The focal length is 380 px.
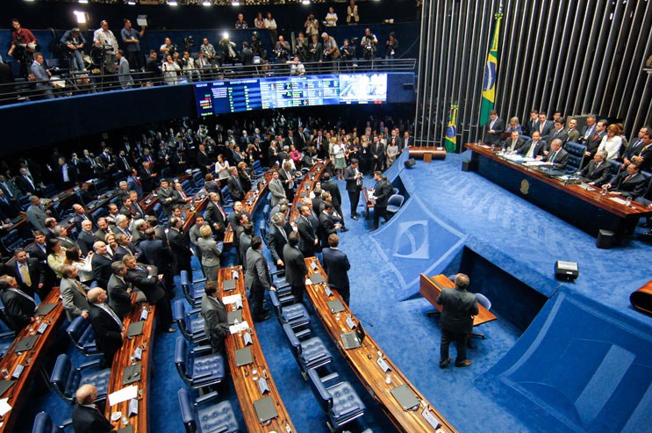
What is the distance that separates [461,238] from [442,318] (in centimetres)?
265

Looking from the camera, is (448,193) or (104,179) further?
(104,179)

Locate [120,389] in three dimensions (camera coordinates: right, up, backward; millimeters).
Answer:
(-2444, -2061, -4562)

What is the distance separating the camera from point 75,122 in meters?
10.3

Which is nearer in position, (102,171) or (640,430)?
(640,430)

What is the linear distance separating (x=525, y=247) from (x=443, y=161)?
6660 millimetres

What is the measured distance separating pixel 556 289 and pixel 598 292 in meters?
0.51

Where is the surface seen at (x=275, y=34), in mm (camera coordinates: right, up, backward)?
(-2268, 8110, -17388)

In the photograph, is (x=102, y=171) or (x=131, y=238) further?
(x=102, y=171)

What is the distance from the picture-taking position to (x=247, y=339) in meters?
5.35

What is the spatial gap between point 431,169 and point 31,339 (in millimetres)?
10508

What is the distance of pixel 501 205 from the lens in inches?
341

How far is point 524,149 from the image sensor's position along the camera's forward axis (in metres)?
9.72

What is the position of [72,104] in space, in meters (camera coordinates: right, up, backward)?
(-6.56, 2.88, -10.08)

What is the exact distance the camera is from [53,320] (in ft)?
19.7

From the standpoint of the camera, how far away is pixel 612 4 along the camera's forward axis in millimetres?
9398

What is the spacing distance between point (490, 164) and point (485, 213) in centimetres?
253

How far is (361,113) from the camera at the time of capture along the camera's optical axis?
1882 cm

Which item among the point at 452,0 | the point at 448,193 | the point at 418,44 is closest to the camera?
the point at 448,193

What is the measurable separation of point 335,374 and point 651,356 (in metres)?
3.79

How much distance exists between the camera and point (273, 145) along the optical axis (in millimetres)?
14966

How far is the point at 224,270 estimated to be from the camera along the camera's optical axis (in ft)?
24.3

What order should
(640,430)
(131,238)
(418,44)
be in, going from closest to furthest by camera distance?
(640,430)
(131,238)
(418,44)
